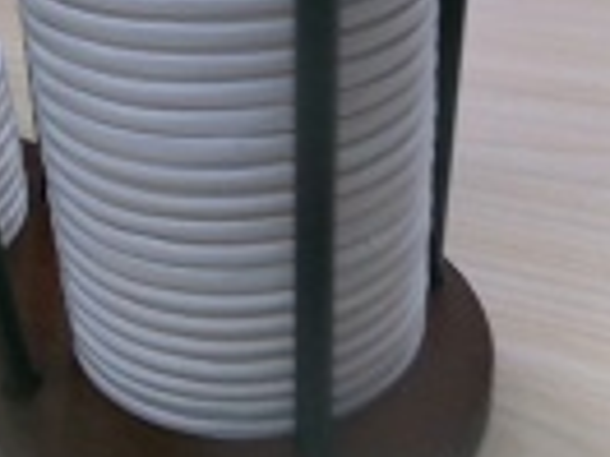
Is the spot at pixel (x=589, y=43) or is the spot at pixel (x=214, y=334) the farther one from the camera? Return JSON. -> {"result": "spot at pixel (x=589, y=43)"}
Of the spot at pixel (x=464, y=422) and the spot at pixel (x=11, y=131), which has the smaller depth? Return JSON. -> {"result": "spot at pixel (x=464, y=422)"}
Range to the spot at pixel (x=607, y=316)? I need it in centimeters. Return JSON. -> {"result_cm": 23.9}
I want to know how far the spot at pixel (x=16, y=85) is from the spot at pixel (x=464, y=422). I need it in centimeters. Return JSON. -> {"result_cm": 22.8}
Taking depth into account, what's the distance between the spot at pixel (x=214, y=334) and the spot at pixel (x=607, y=316)? I need it in centimeters. Return JSON. -> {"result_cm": 10.4}
Which is at a greater distance from the camera, the spot at pixel (x=16, y=85) or the spot at pixel (x=432, y=431)? Return JSON. -> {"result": "spot at pixel (x=16, y=85)"}
